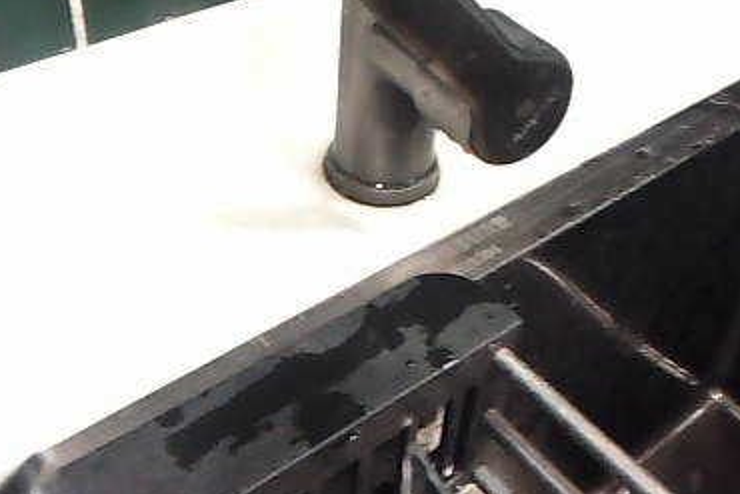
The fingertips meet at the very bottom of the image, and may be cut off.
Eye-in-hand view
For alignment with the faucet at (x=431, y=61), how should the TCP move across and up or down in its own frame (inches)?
Right: 1.6 inches and down: 1.1 inches
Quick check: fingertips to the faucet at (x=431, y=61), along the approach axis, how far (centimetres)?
16.6 centimetres
